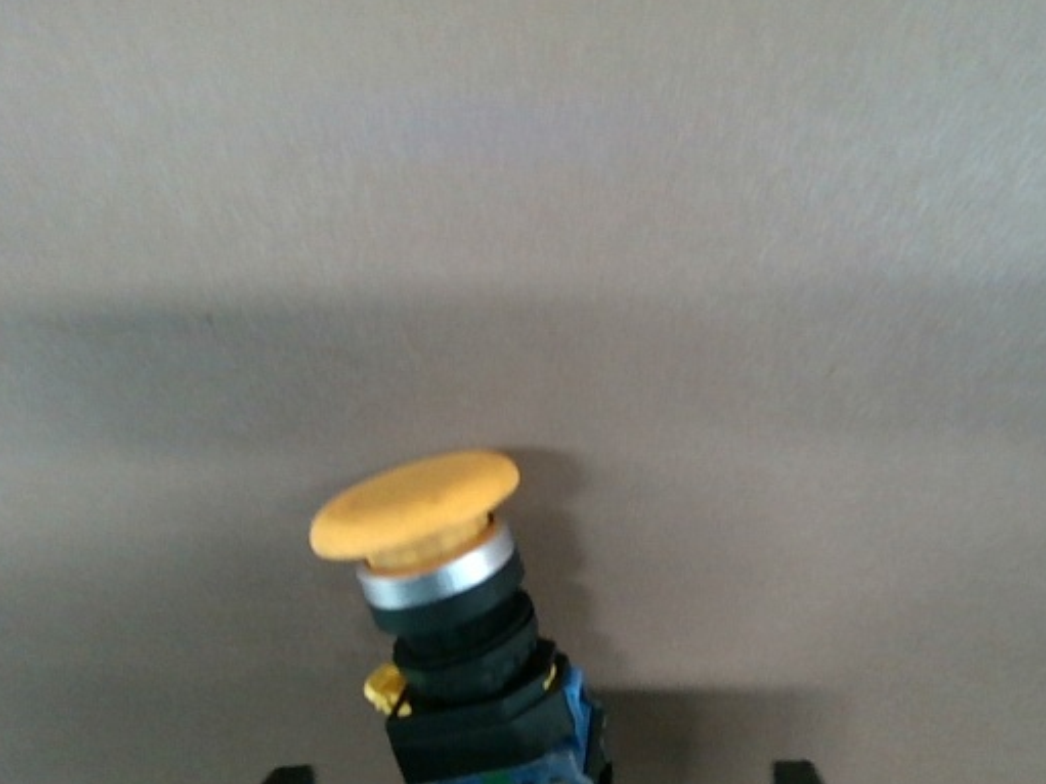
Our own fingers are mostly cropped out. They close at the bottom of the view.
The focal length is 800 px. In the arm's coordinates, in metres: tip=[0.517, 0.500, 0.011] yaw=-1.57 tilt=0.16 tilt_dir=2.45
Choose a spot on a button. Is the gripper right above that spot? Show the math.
Button: pixel (461, 672)
Where the gripper would land: (546, 776)
Error right in the image: about -0.011 m
Error up in the image: about 0.034 m
Image right, in the arm's axes = (cos(yaw), sin(yaw)) = (cos(-1.57), sin(-1.57)) = (0.001, -1.000)
Image up, in the arm's axes = (-sin(yaw), cos(yaw)) = (1.000, 0.001)
Move = error right * image right + error up * image up = -0.011 * (0.001, -1.000) + 0.034 * (1.000, 0.001) = (0.034, 0.011) m
Goal = tip + move = (0.517, 0.500) + (0.034, 0.011) = (0.551, 0.511) m
Distance to move = sqrt(0.034^2 + 0.011^2) = 0.036 m
Lined up (within 0.02 m)? 0.036 >= 0.02, so no
